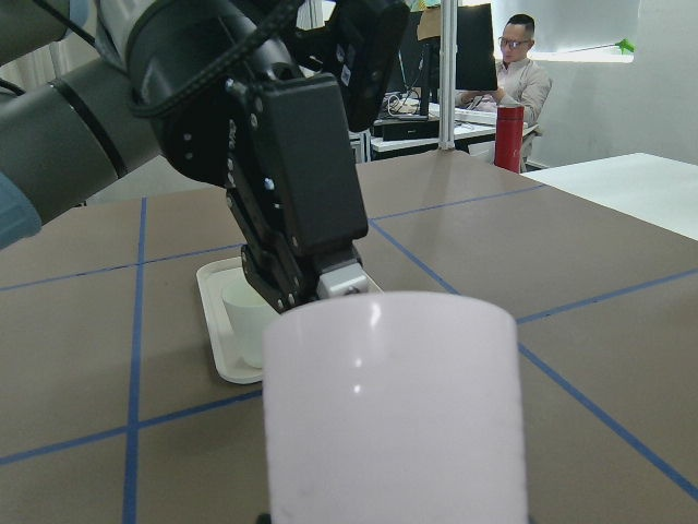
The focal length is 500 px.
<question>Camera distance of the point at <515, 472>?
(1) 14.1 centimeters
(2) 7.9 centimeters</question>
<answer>1</answer>
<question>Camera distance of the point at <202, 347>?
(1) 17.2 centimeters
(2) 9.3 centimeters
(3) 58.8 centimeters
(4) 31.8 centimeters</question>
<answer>3</answer>
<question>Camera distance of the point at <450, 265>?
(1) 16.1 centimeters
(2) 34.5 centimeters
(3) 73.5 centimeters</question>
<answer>3</answer>
